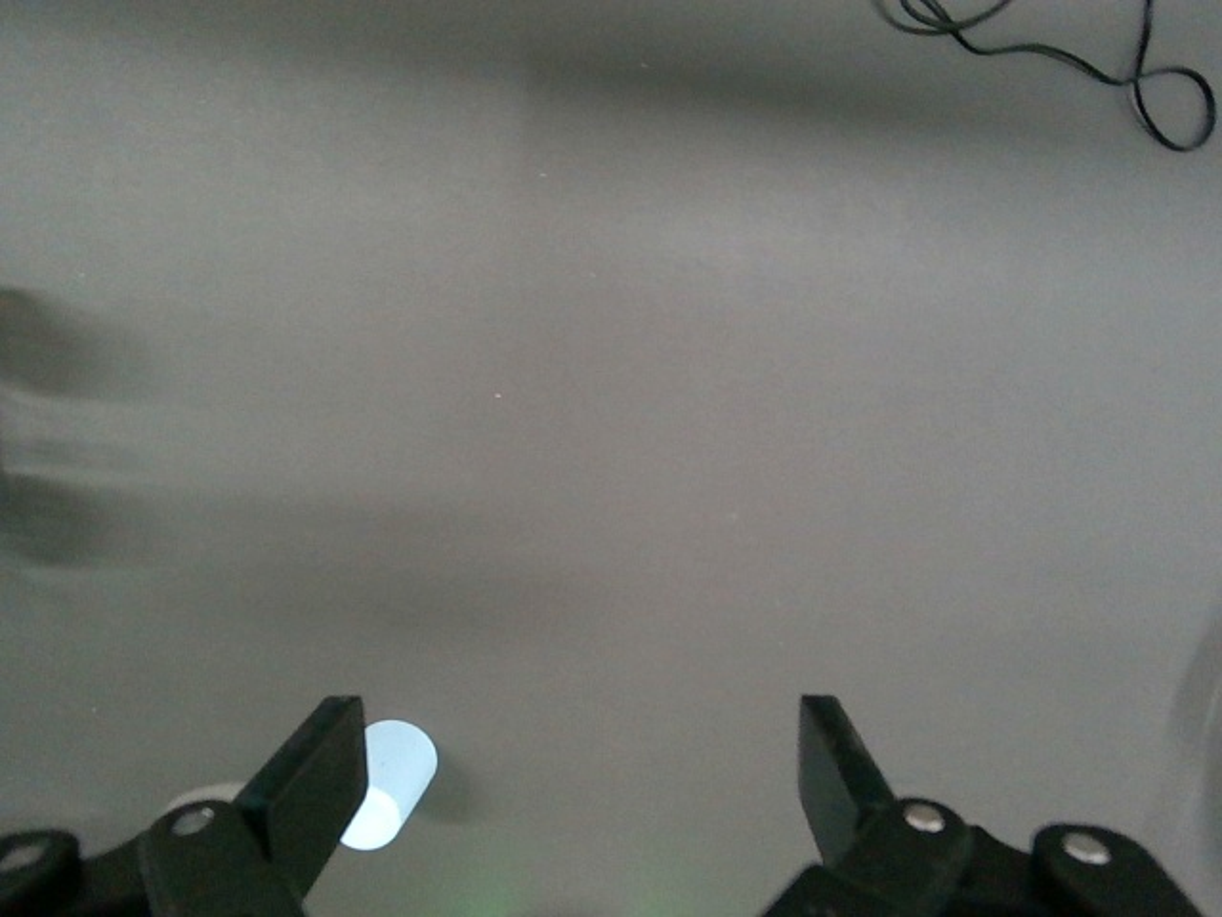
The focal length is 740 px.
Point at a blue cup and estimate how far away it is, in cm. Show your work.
Position in the image: (390, 786)
Opposite edges: (378, 849), (407, 723)
Apparent size = √((407 − 378)² + (849 − 723)²) = 129 px
Real size ≈ 10.5 cm
Depth = focal length × real size ÷ apparent size = 740 × 10.5 ÷ 129 = 60.2 cm
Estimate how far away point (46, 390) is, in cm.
58.8
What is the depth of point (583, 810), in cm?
67.3
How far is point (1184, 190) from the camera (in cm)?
56.8
